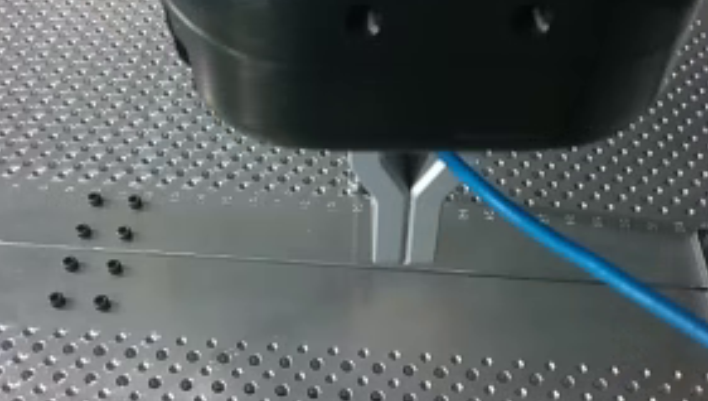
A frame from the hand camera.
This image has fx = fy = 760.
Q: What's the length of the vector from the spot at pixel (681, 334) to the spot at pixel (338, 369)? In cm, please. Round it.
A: roughly 23 cm
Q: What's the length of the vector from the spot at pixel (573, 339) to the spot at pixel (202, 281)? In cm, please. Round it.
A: roughly 25 cm
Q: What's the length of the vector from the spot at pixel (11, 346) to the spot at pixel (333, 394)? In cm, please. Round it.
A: roughly 21 cm
